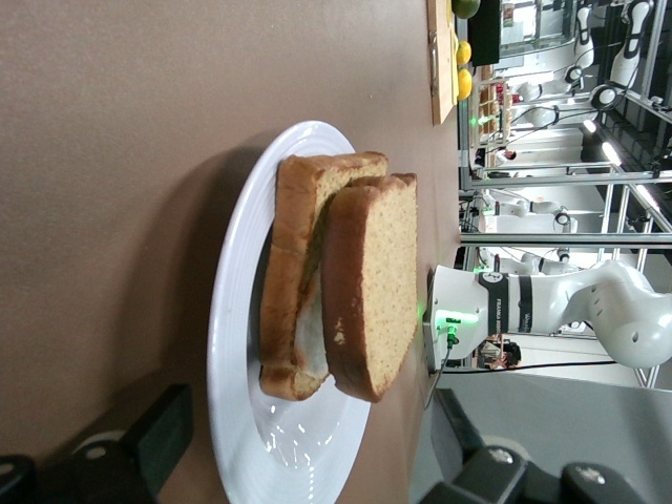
Query: The spot at pixel <298, 453> or the slice beneath at <296, 273>: which one is nearer the camera?
Result: the slice beneath at <296, 273>
Query: The spot at pixel <428, 285> or the spot at pixel <208, 179>: which one is nearer the camera?
Result: the spot at pixel <208, 179>
Query: The top slice at <370, 281> or the spot at pixel <27, 293>: which one is nearer the camera?
Result: the spot at pixel <27, 293>
Query: Please report the distance between the lens and the spot at pixel <195, 310>. Give it in centimeters.
Result: 17.7 cm
Query: Please report the distance between the lens and the spot at pixel <264, 425>. Give it in centimeters.
Result: 20.4 cm
